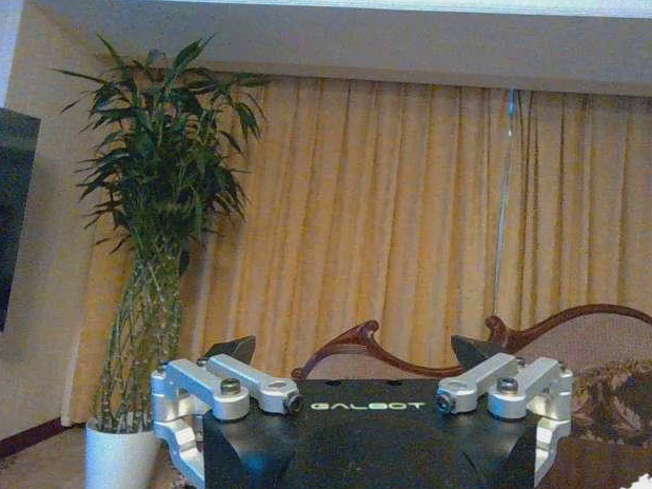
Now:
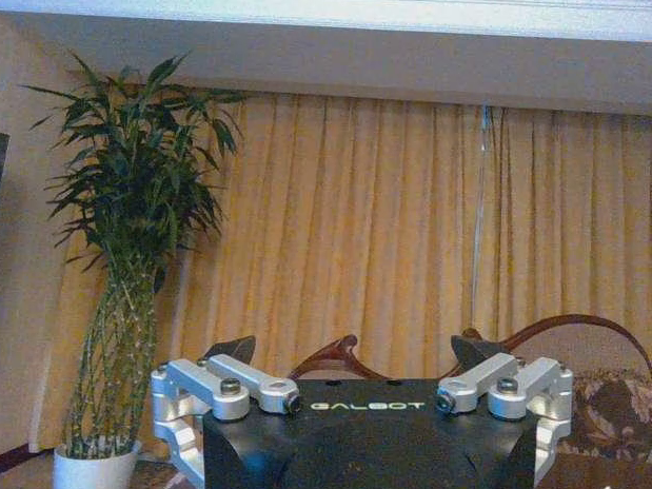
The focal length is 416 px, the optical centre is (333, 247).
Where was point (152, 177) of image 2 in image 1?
[177, 161]
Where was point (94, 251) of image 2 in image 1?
[121, 233]
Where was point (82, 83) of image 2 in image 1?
[110, 67]
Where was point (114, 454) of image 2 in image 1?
[141, 430]
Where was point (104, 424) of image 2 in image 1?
[132, 400]
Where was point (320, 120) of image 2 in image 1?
[343, 104]
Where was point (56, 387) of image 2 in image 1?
[85, 364]
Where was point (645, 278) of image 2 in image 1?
out of view
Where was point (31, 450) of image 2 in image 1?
[63, 423]
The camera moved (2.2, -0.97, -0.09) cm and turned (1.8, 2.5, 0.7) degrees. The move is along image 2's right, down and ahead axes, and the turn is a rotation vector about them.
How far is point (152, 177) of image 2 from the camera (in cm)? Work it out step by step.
In image 1: (177, 161)
Lens distortion: small
With the camera's turn undone = (177, 161) rotated by (-1.8, -2.5, -0.7) degrees = (156, 175)
Parallax in x = 156 − 152 = 4 px, too small to triangulate
Depth ≈ 183.6 cm
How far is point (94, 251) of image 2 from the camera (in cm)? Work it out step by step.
In image 1: (121, 233)
Lens distortion: small
With the camera's turn undone = (121, 233) rotated by (-1.8, -2.5, -0.7) degrees = (98, 249)
Parallax in x = 98 − 94 = 4 px, too small to triangulate
Depth ≈ 249.4 cm
